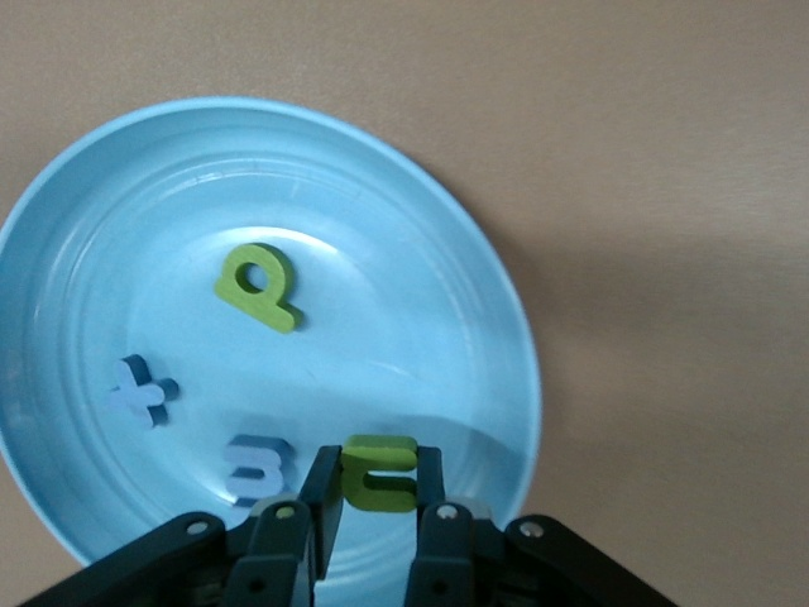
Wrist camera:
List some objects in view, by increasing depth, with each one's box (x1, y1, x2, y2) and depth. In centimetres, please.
blue plate: [0, 97, 540, 606]; 18.8 cm
blue plus sign: [109, 355, 178, 429]; 18.8 cm

